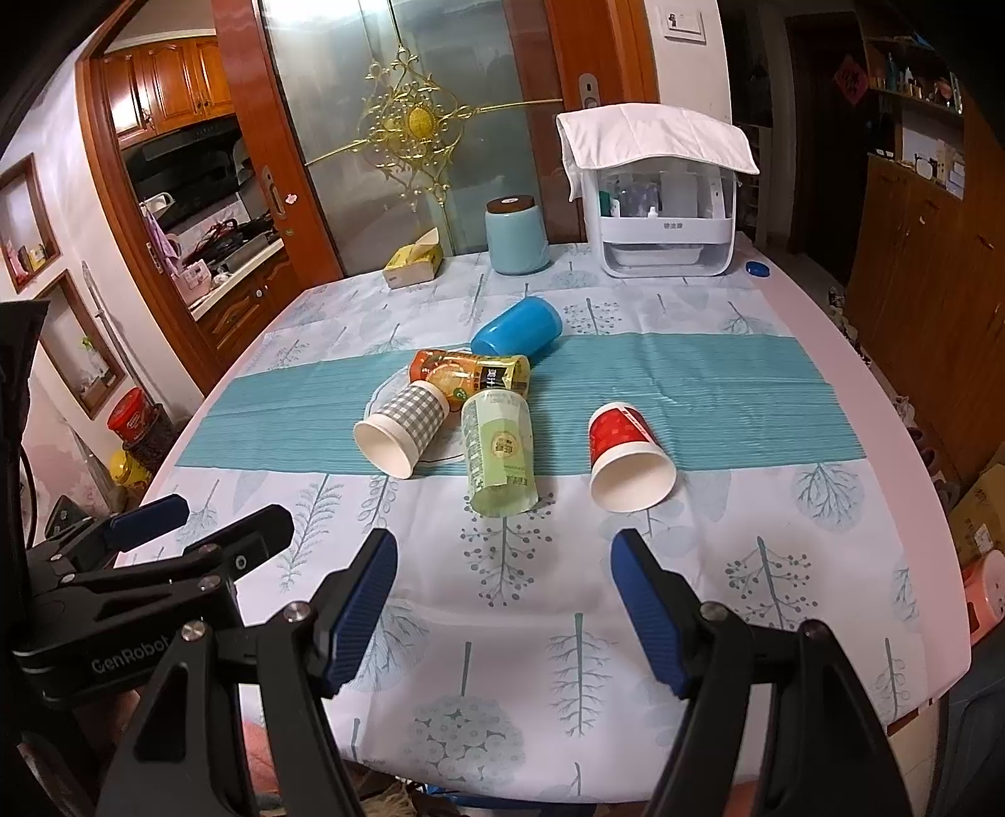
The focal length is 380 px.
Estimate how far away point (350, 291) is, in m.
0.784
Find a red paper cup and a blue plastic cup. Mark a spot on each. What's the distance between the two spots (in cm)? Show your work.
Red paper cup: pixel (628, 453), depth ≈ 27.3 cm
Blue plastic cup: pixel (518, 327), depth ≈ 44.5 cm
Difference across the image ≈ 15.9 cm
Depth difference = 44.5 - 27.3 = 17.2 cm
Distance = sqrt(difference across the image^2 + depth difference^2) = sqrt(15.9^2 + 17.2^2) = 23.4 cm
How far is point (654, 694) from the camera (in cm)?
20.7
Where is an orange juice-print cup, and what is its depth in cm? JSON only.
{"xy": [470, 374], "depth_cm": 39.3}
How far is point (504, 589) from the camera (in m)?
0.285
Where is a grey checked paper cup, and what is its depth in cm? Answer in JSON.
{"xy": [401, 422], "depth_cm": 35.3}
